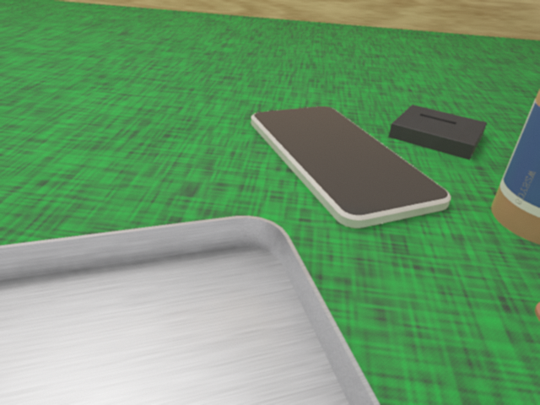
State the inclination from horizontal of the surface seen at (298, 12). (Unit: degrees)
90
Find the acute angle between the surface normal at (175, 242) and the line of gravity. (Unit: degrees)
90
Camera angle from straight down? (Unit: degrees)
57
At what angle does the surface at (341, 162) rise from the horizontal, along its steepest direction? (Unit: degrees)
0
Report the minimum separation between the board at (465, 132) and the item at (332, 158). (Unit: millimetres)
22
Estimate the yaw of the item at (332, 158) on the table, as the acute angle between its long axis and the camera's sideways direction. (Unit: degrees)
68
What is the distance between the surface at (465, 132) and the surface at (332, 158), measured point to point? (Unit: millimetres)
115
